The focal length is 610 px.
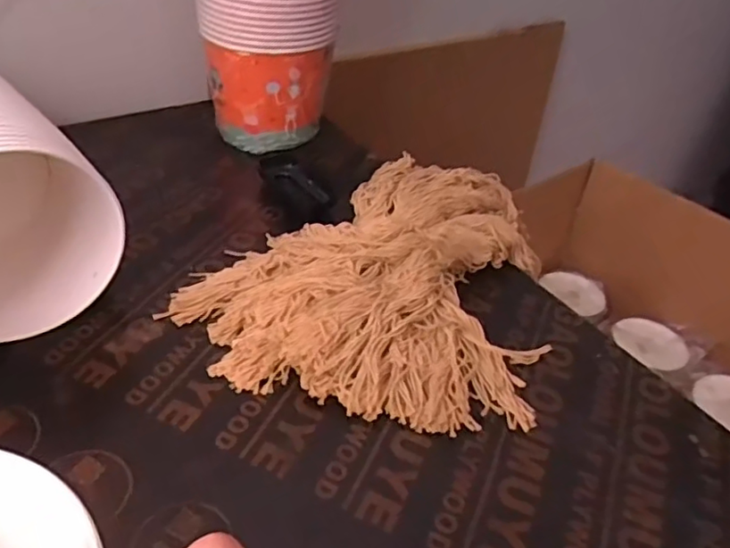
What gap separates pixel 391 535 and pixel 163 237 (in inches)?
14.77

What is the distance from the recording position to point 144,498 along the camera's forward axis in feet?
1.327

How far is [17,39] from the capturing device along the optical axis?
2.370 feet

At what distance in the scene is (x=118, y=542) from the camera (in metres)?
0.378

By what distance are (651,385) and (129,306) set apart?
45.5cm

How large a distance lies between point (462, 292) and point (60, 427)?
1.208ft

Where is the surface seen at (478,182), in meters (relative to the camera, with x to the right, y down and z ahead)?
(0.121, -0.097, 0.652)

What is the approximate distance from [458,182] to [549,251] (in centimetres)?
72.3

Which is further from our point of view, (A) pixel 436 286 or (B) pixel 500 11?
(B) pixel 500 11

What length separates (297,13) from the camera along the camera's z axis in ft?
2.241

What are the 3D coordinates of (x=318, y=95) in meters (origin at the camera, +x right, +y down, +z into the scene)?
(-0.059, -0.226, 0.769)

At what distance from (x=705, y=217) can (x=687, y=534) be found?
2.410 feet

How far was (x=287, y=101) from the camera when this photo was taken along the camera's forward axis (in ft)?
2.452

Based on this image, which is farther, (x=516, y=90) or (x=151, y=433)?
(x=516, y=90)

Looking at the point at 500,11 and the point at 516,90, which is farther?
the point at 500,11

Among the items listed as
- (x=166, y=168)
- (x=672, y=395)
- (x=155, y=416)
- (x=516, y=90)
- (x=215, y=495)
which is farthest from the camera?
(x=516, y=90)

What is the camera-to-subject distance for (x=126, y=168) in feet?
2.390

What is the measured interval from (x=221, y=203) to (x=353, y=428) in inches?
13.20

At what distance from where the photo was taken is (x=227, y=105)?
767mm

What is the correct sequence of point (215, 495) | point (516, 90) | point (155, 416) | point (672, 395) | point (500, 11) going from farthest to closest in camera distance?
point (500, 11)
point (516, 90)
point (672, 395)
point (155, 416)
point (215, 495)

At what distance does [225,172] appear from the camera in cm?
73.7

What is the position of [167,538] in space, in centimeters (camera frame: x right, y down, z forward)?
(-12.4, 16.6, 38.6)

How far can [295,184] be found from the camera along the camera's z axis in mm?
715
